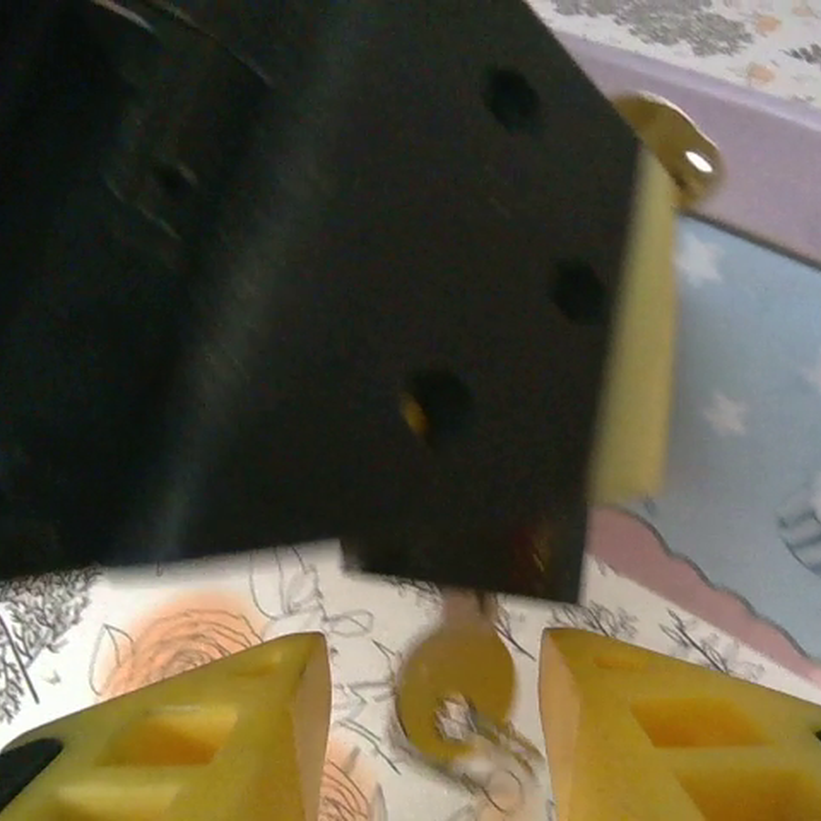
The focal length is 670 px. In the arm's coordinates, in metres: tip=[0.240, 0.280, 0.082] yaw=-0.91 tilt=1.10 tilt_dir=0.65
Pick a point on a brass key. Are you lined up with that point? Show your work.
Brass key: at (454, 681)
Where the gripper would land if lowered straight down: (435, 664)
Error right in the picture ≈ 0.005 m
Error up in the picture ≈ 0.016 m, after correcting for the viewing angle (in raw pixels, the point is below the landing spot)
Picture right, in the arm's axes = (cos(yaw), sin(yaw)) = (cos(-0.91), sin(-0.91)) = (0.614, -0.790)
Picture up, in the arm's axes = (-sin(yaw), cos(yaw)) = (0.790, 0.614)
Move = error right × picture right + error up × picture up = 0.005 × (0.614, -0.790) + 0.016 × (0.790, 0.614) = (0.016, 0.006) m
New position = tip + move = (0.240, 0.280) + (0.016, 0.006) = (0.256, 0.286) m
Distance to move = √(0.016² + 0.006²) = 0.017 m
Lined up (within 0.02 m)? 0.017 < 0.02, so yes
